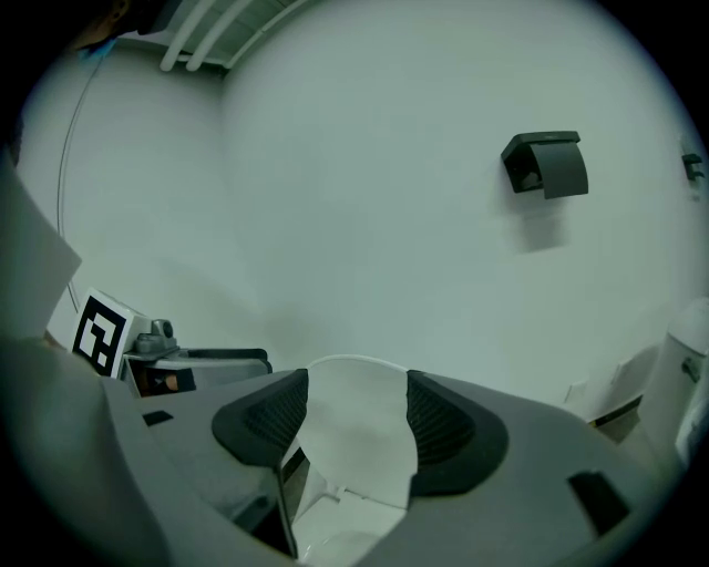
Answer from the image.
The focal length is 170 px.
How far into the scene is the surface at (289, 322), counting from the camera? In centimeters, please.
69.8 centimeters.
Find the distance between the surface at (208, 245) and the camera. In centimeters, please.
59.8 centimeters.
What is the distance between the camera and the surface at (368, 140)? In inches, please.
14.4 inches.
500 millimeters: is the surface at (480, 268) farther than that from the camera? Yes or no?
No.
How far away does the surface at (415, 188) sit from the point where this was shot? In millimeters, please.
358 millimeters.
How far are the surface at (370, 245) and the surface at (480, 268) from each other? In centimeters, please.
28.4 centimeters.
